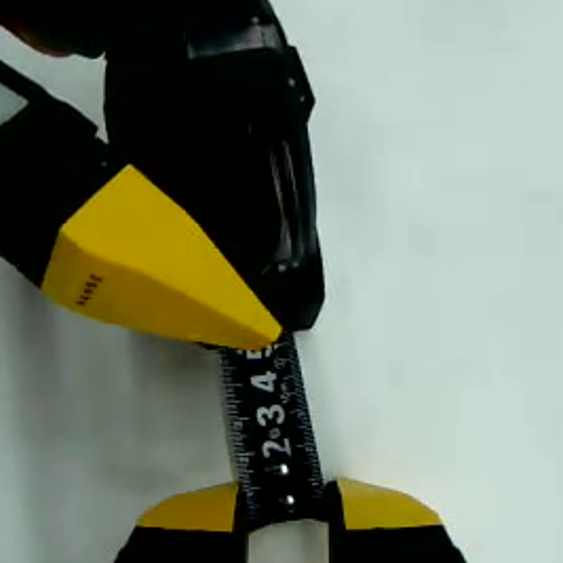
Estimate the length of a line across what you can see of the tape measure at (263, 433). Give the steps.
Actual size ≈ 2.3 cm
Edges: (228, 440), (311, 425)
Size in the image = √((311 − 228)² + (440 − 425)²) = 84 px
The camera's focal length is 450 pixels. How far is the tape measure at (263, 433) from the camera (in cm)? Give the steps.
Distance = focal length × actual size / size in the image = 450 × 2.3 / 84 = 12.3 cm
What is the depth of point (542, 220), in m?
0.151
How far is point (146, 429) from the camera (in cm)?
13.4
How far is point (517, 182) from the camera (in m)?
0.158
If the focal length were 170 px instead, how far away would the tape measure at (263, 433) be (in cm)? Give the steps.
Distance = focal length × actual size / size in the image = 170 × 2.3 / 84 = 4.7 cm
